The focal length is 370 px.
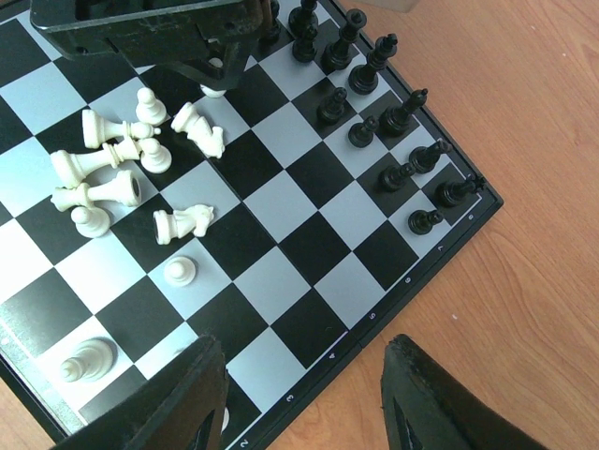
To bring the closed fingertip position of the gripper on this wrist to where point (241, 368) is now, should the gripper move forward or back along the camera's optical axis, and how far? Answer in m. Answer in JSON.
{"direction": "forward", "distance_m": 0.098}

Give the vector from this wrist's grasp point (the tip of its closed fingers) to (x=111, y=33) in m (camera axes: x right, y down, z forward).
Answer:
(-0.055, -0.089, 0.009)

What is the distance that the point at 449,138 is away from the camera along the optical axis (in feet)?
0.817

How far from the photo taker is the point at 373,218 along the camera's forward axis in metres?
0.226

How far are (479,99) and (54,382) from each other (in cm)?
32.7

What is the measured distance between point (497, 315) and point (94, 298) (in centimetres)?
25.0

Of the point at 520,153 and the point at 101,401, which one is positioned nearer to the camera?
the point at 101,401

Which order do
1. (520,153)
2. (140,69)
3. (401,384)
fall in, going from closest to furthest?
(401,384) → (140,69) → (520,153)

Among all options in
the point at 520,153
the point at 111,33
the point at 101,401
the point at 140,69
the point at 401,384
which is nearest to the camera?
the point at 401,384

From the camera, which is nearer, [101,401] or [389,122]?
[101,401]

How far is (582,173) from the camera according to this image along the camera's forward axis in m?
0.290

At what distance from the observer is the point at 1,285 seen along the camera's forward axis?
0.176 metres

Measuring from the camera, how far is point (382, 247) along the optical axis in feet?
0.734

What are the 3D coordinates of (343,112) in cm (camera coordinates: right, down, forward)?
(2.7, -7.0, 22.9)

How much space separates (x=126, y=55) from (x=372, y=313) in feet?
0.575

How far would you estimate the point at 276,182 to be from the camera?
0.216 meters

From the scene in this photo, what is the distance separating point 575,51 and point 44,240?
41.9cm

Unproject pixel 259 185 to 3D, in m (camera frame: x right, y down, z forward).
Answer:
(-0.023, -0.023, 0.214)

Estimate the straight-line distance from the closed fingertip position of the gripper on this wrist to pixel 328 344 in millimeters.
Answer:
117

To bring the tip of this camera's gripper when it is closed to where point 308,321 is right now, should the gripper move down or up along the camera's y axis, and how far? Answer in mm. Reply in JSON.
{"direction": "down", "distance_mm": 20}

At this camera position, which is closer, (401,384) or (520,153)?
(401,384)

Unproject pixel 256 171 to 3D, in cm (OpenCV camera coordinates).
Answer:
(-2.5, -3.1, 21.5)

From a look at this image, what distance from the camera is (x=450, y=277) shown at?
0.248m

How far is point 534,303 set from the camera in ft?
0.850

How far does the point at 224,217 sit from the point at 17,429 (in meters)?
0.146

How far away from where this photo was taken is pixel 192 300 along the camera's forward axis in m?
0.194

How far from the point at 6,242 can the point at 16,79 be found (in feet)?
0.290
